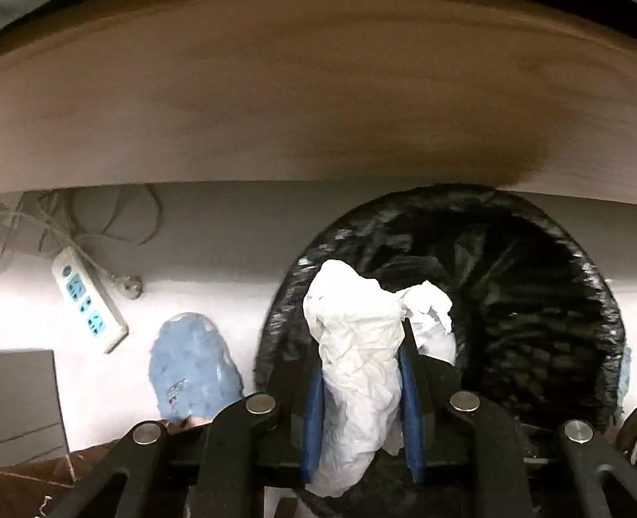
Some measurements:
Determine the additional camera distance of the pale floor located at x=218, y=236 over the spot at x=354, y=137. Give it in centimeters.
31.9 centimetres
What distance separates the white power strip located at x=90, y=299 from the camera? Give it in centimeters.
47.7 centimetres
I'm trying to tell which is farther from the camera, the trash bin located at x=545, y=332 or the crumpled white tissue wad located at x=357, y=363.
the trash bin
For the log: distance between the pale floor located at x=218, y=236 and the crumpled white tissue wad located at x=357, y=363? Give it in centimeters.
44.7 centimetres
